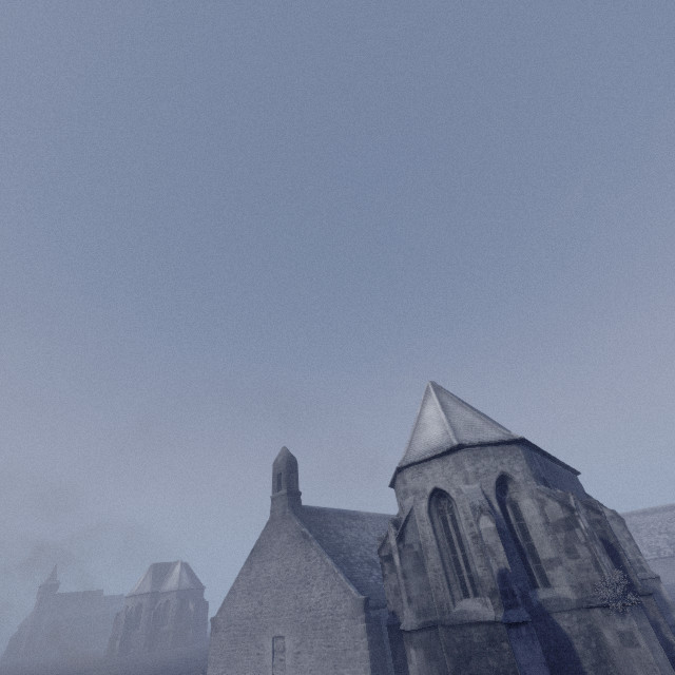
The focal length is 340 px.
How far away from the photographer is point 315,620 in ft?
59.4

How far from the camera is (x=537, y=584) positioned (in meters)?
11.2

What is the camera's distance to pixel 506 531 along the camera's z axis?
11727 mm

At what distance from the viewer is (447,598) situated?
11.7 metres

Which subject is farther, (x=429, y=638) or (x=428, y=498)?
(x=428, y=498)

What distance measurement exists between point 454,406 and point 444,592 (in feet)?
24.5

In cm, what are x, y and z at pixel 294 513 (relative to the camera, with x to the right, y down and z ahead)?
(-294, 1210, 2325)

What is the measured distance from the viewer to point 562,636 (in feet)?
32.9

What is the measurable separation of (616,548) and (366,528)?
57.1 feet

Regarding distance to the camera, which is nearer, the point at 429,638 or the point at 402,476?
the point at 429,638

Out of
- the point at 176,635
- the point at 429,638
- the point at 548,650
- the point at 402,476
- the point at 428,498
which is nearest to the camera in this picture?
the point at 548,650

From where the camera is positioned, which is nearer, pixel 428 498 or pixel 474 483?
pixel 474 483

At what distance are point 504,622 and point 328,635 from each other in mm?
11774

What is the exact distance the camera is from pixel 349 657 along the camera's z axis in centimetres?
1597

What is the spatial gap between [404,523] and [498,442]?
494cm

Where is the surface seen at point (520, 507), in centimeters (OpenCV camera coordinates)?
(686, 639, 1266)

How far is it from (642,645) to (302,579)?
627 inches

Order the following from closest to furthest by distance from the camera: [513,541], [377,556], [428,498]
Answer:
[513,541]
[428,498]
[377,556]

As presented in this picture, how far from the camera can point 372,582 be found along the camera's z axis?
19.3 metres

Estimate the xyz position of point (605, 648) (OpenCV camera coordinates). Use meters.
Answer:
(7.92, 9.16, 9.95)

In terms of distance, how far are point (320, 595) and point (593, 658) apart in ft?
42.5

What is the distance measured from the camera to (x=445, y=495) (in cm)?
1335

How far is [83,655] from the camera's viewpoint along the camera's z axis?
223 feet
